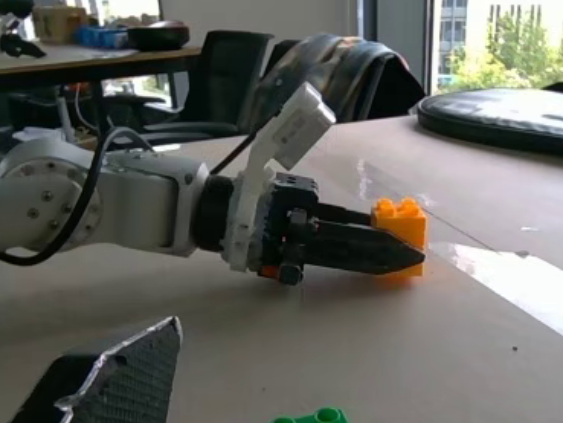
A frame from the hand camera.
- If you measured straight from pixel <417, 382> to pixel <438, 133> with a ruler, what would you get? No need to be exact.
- Roughly 49 cm in a straight line.
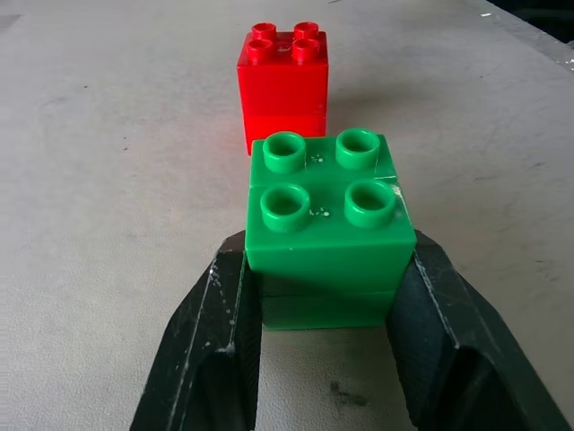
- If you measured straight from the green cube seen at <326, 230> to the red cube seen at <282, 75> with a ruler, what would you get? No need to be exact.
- Roughly 7 cm in a straight line.
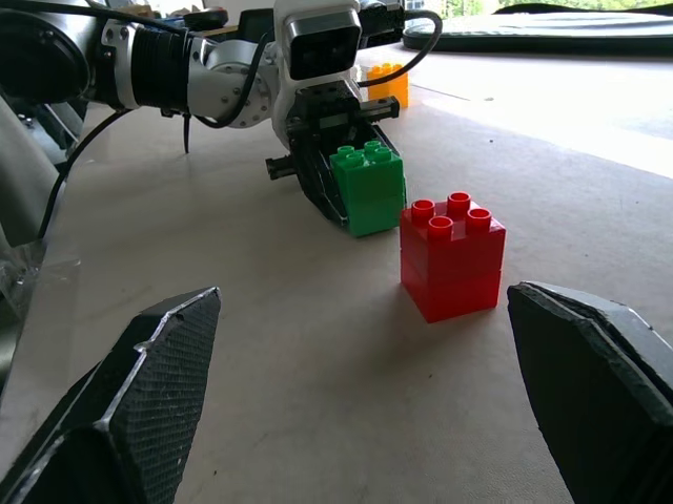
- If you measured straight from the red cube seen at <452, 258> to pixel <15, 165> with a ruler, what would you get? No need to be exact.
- Roughly 77 cm in a straight line.
